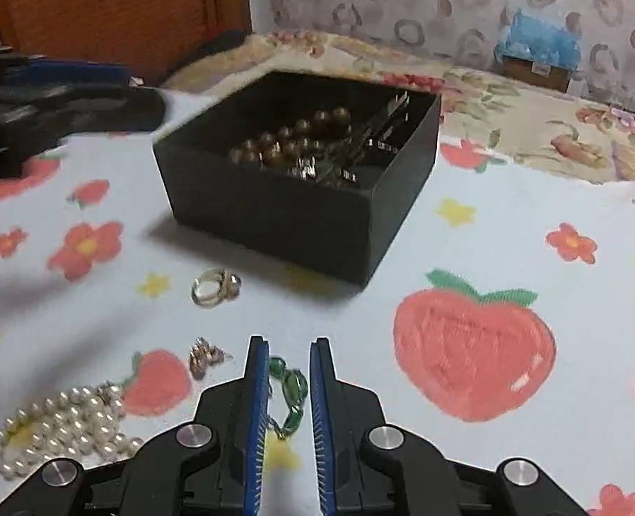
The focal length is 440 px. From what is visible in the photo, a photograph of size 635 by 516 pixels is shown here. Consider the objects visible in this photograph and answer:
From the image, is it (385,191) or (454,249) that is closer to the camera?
(385,191)

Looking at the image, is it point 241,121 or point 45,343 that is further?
point 241,121

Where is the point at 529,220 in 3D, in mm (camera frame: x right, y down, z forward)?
(134, -23, 252)

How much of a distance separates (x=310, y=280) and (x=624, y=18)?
2031mm

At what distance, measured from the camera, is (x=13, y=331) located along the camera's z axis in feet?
0.65

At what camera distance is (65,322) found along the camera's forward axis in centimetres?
20.5

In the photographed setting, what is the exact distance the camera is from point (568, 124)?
0.97m

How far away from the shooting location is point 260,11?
6.993 ft

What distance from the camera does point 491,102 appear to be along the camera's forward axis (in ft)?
3.46

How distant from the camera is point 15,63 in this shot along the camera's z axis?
0.14 metres

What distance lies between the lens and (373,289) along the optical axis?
21.7 centimetres

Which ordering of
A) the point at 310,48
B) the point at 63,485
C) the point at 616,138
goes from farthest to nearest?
the point at 310,48 > the point at 616,138 > the point at 63,485

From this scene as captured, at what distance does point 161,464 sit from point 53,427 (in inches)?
5.12

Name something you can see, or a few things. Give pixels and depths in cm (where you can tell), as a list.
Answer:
- black open box (285, 214): 20.8 cm
- ring (214, 288)
- pearl strand (64, 429)
- strawberry-print cloth (539, 206): 26.1 cm
- small gold earring (207, 355): 18.9 cm

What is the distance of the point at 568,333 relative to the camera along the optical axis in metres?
0.19

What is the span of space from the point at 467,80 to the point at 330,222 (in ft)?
3.82

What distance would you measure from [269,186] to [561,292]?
0.533 ft

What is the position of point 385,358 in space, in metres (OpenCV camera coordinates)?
(0.030, 0.044, 0.187)
